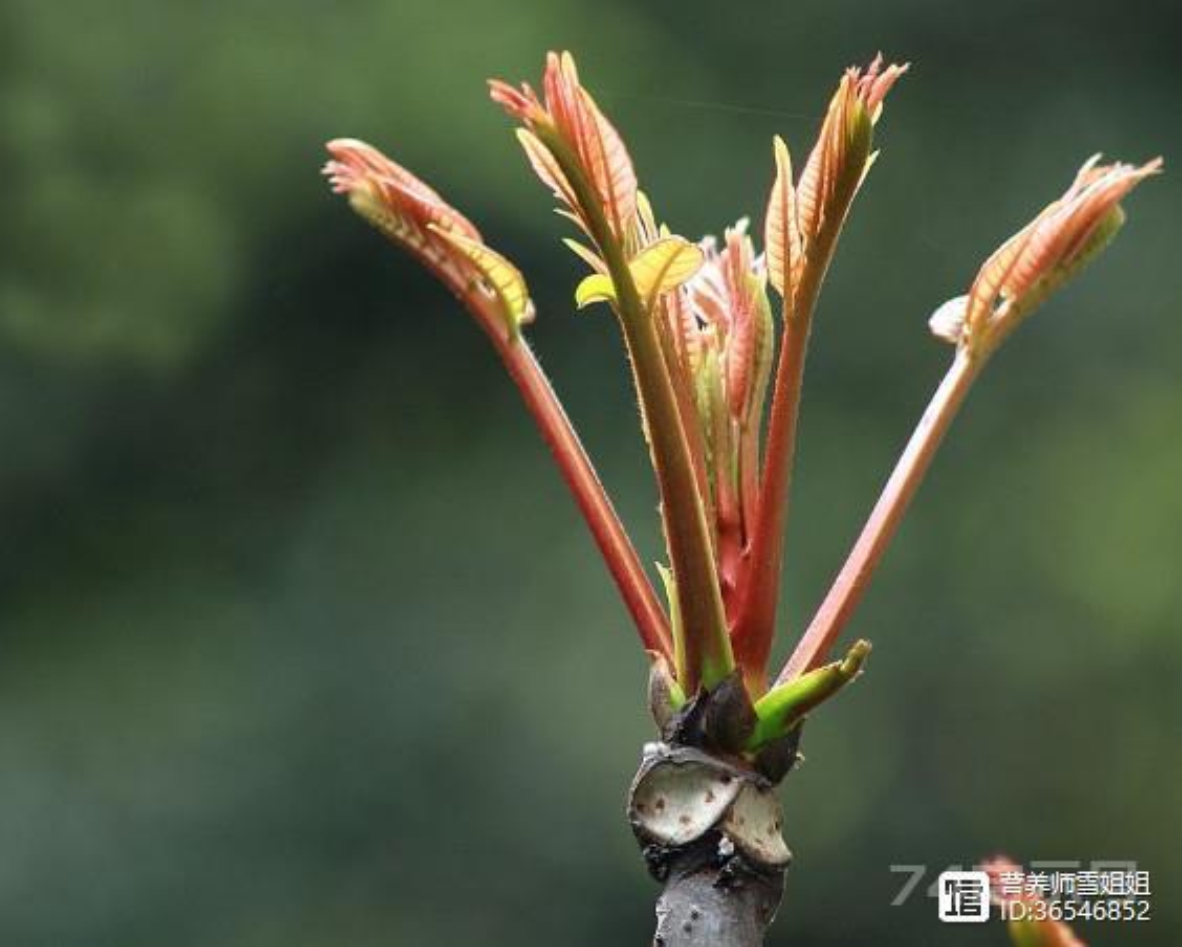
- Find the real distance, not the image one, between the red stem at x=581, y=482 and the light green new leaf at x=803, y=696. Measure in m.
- 0.044 metres.
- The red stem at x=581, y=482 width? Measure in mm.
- 4 millimetres.
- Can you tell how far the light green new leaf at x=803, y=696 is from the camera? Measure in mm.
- 362 millimetres.
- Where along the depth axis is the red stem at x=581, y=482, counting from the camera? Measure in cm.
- 38.5 centimetres.
